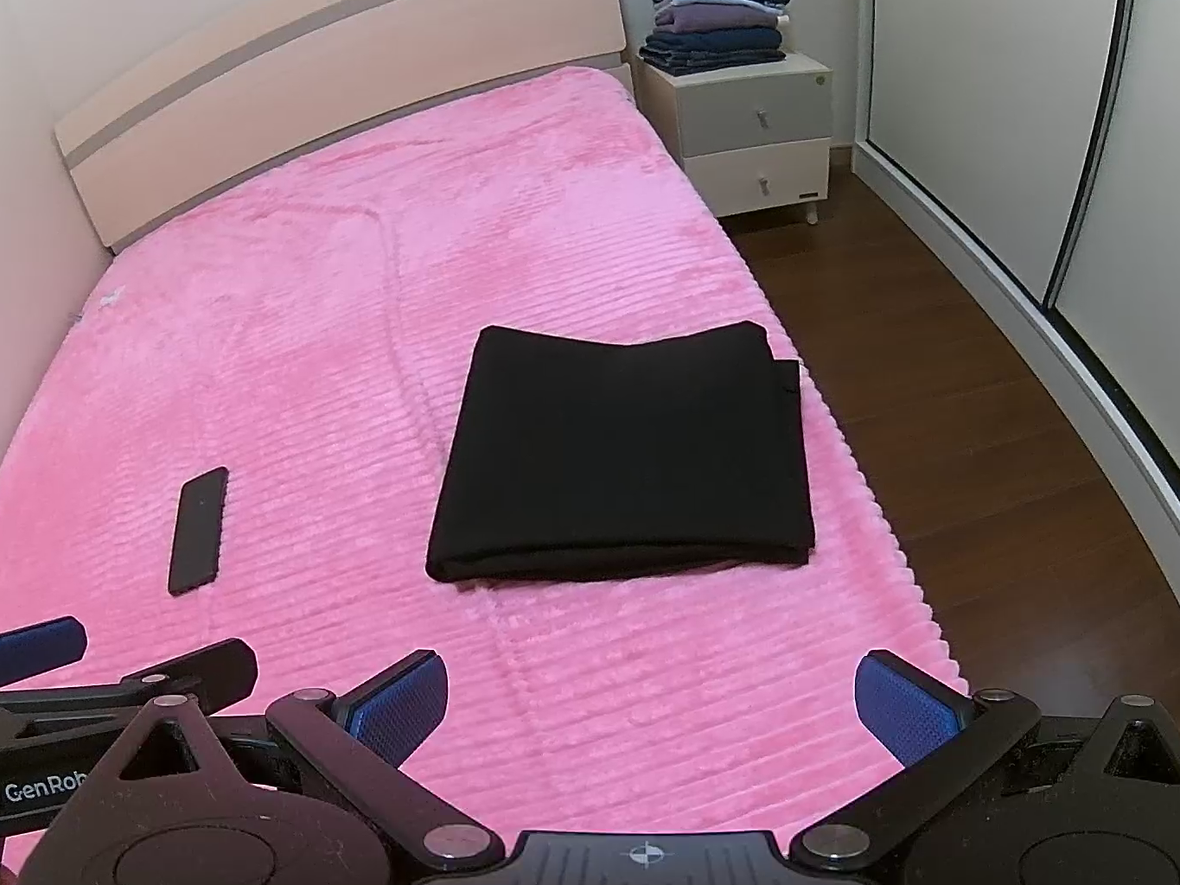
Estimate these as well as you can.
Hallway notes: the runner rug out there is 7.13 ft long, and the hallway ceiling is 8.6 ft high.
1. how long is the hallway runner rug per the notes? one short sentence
The hallway runner rug is 7.13 ft long.
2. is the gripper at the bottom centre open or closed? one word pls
Open
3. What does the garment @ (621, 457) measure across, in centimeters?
33.2 centimeters
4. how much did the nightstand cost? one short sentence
I can't tell the nightstand's price from the photo.
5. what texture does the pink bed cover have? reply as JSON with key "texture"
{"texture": "ribbed"}
